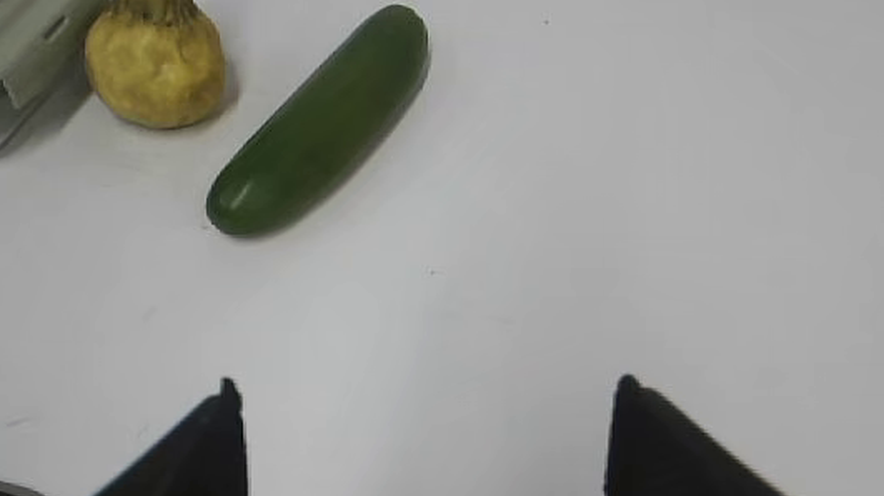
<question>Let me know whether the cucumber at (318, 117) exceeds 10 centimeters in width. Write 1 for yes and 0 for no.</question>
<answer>0</answer>
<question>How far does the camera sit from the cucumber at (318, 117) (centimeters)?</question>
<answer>40.7 centimeters</answer>
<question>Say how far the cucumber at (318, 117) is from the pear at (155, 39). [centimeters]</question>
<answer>8.6 centimeters</answer>
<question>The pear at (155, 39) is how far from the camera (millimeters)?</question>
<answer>397 millimeters</answer>
